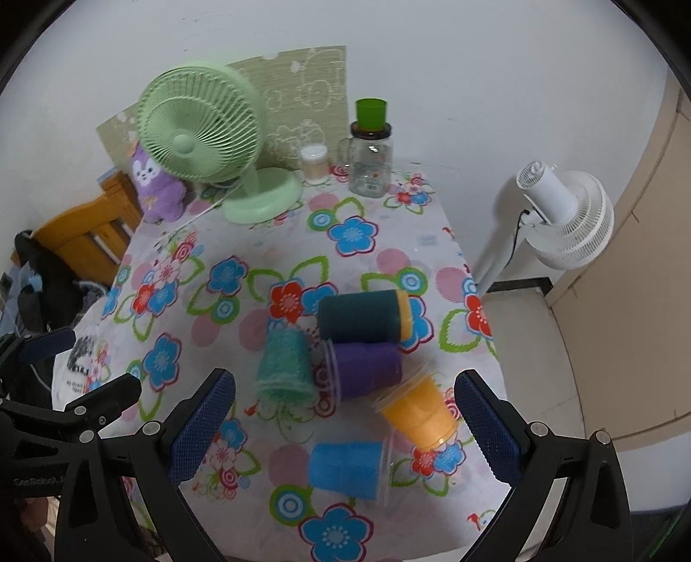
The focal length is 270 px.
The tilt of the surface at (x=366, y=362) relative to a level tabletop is 20°.
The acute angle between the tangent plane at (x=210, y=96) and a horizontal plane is 73°.
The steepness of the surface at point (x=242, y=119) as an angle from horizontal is 86°.
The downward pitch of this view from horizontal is 56°.
